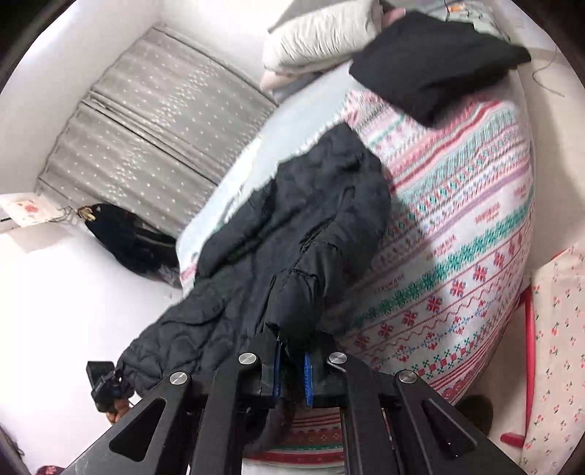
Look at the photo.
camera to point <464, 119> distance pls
22.7 cm or so.
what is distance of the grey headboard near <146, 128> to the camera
Maybe 177.2 cm.
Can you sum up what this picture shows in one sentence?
A black gripper reaches over a bed with a striped floral cover, where a dark, rumpled piece of fabric is draped and another black item lies nearby.
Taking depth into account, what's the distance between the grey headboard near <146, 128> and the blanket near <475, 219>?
Best guess: 274.6 cm.
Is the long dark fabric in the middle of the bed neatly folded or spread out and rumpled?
Spread out and rumpled
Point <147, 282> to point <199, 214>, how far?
The distance is about 115.6 cm.
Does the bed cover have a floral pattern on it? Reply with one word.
Yes
